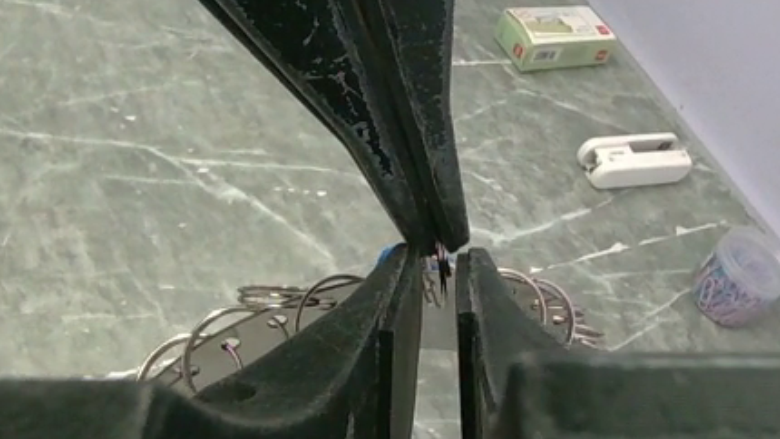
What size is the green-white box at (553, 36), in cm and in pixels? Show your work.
Physical size ≈ 11.5 cm
Edges: (500, 41), (610, 31)
Apparent size = √((610 − 500)² + (41 − 31)²) = 110 px
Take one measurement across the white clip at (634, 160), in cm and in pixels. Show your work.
Physical size ≈ 4.5 cm
Edges: (633, 134), (636, 185)
Apparent size = √((636 − 633)² + (185 − 134)²) = 51 px
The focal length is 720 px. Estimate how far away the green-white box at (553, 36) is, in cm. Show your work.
Distance = focal length × physical size ÷ apparent size = 720 × 11.5 ÷ 110 = 75.3 cm
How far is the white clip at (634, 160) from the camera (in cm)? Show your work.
Distance = focal length × physical size ÷ apparent size = 720 × 4.5 ÷ 51 = 63.5 cm
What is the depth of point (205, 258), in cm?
44.8
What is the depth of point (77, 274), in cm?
41.5
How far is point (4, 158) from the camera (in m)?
0.450
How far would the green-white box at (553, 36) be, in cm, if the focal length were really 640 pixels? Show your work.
Distance = focal length × physical size ÷ apparent size = 640 × 11.5 ÷ 110 = 66.9 cm
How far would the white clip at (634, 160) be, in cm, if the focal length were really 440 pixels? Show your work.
Distance = focal length × physical size ÷ apparent size = 440 × 4.5 ÷ 51 = 38.8 cm
